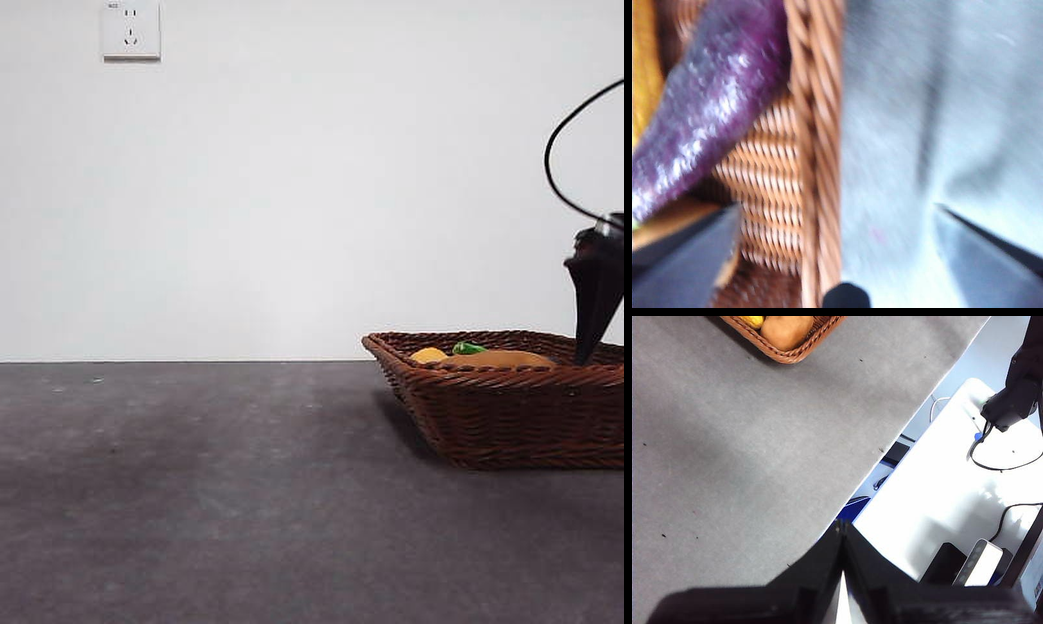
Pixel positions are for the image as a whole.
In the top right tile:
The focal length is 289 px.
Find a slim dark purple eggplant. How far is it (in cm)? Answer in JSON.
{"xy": [703, 109], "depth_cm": 12.6}
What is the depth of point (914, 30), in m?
0.130
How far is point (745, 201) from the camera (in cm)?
20.1
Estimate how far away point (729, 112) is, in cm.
12.4
